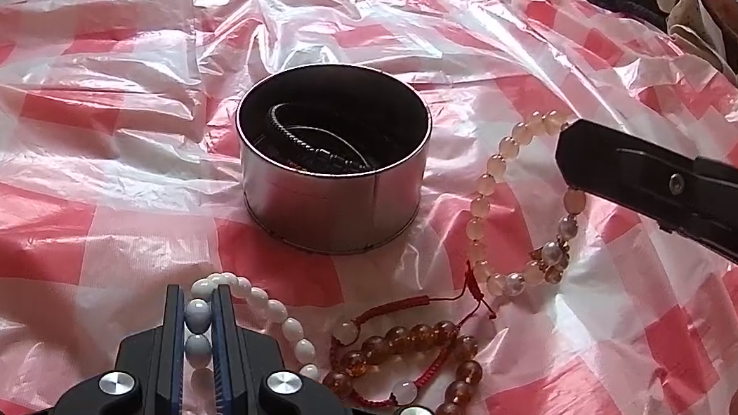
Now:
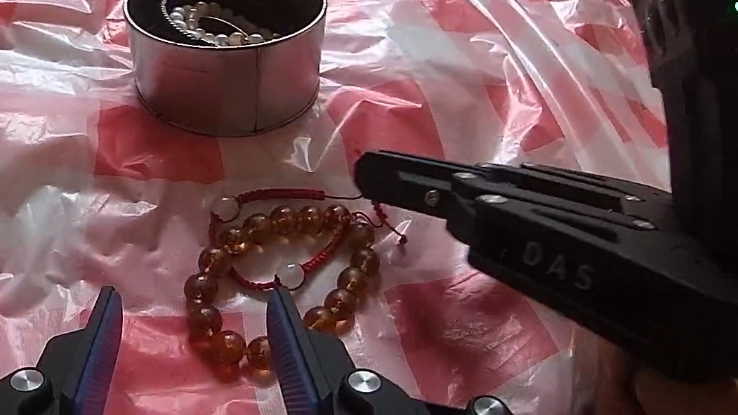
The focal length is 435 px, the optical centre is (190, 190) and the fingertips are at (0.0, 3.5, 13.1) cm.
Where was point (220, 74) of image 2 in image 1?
[338, 199]
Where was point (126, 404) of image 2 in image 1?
out of view
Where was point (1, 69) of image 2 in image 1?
[110, 182]
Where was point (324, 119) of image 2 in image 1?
[428, 232]
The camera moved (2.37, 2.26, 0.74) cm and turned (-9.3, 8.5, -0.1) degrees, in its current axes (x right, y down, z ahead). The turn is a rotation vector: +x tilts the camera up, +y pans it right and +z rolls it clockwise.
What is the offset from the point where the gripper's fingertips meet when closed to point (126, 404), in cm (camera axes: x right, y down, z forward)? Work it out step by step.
Same point in image 1: out of view, so can't triangulate
Depth ≈ 12.2 cm
Right of the camera ≈ -2.0 cm
Down from the camera ≈ 6.6 cm
From the fingertips = (right, down, depth) − fingertips = (-2.0, 6.6, 12.2) − (0.0, 3.5, 13.1) = (-2.0, 3.1, -0.9) cm
Is that point where the fingertips would close? no
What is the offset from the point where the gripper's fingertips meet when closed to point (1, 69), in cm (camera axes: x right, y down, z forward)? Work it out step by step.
Same point in image 1: (110, 182)
Lens distortion: too large to triangulate
Depth ≈ 20.0 cm
Right of the camera ≈ -9.6 cm
Down from the camera ≈ -6.2 cm
From the fingertips = (right, down, depth) − fingertips = (-9.6, -6.2, 20.0) − (0.0, 3.5, 13.1) = (-9.6, -9.7, 6.9) cm
Is that point where the fingertips would close? no
